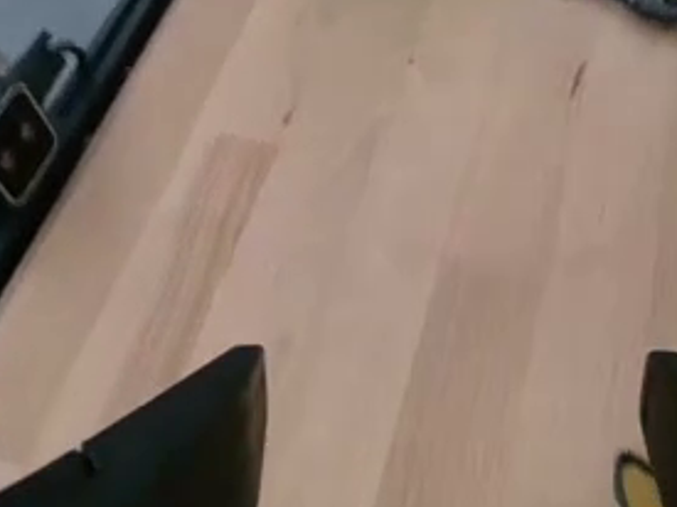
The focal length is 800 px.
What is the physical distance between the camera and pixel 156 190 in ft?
1.296

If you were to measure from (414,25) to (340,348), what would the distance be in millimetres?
197

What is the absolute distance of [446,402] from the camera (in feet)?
1.079

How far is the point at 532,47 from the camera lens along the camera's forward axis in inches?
16.79

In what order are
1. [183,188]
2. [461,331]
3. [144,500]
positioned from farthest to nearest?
[183,188], [461,331], [144,500]

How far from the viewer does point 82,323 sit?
36.0cm

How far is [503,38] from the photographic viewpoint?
43.2 cm

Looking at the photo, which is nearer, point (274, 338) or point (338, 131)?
point (274, 338)

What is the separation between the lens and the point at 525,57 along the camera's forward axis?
424 millimetres

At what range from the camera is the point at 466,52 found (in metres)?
0.429

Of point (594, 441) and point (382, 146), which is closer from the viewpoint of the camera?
point (594, 441)

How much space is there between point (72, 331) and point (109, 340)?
0.018 meters

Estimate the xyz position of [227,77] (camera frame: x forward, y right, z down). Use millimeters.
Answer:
(431, -58, -94)

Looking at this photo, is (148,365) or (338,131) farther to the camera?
(338,131)

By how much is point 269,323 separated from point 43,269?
0.111 meters

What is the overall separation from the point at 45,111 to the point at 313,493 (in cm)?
24.2

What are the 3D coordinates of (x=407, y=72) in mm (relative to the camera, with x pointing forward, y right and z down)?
(424, 37, -96)

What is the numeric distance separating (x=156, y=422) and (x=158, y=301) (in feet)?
0.940

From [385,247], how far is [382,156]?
53 millimetres

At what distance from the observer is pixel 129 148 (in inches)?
16.14

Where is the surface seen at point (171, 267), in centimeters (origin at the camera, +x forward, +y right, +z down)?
(37.2, -7.6, 0.6)

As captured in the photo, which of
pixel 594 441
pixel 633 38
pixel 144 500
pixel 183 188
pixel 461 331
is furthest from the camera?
pixel 633 38

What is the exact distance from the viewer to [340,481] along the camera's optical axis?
1.035 feet
